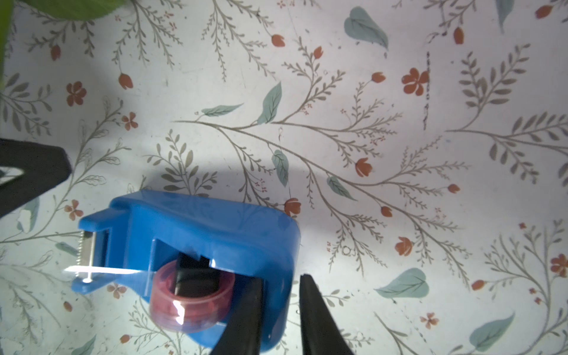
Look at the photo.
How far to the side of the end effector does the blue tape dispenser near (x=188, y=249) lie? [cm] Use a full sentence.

Taken left-right from the claw, the blue tape dispenser near (x=188, y=249) is located 5 centimeters left.

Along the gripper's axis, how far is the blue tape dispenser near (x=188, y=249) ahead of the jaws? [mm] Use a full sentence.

Only counting the approach direction, the blue tape dispenser near (x=188, y=249) is forward of the fingertip plane by 10 millimeters.

